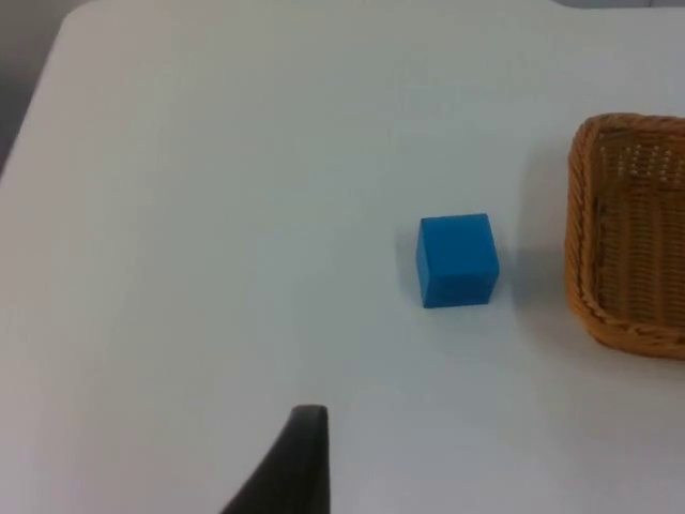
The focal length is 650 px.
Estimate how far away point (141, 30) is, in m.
0.667
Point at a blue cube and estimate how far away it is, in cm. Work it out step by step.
Position in the image: (457, 260)
Edge pixels: (453, 215), (461, 305)
Apparent span = √((461 − 453)² + (305 − 215)²) = 90 px
Physical span ≈ 6.5 cm
Distance from the camera = focal length × physical span / apparent span = 650 × 6.5 / 90 = 46.9 cm
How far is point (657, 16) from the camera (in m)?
0.657
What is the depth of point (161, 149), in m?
0.577
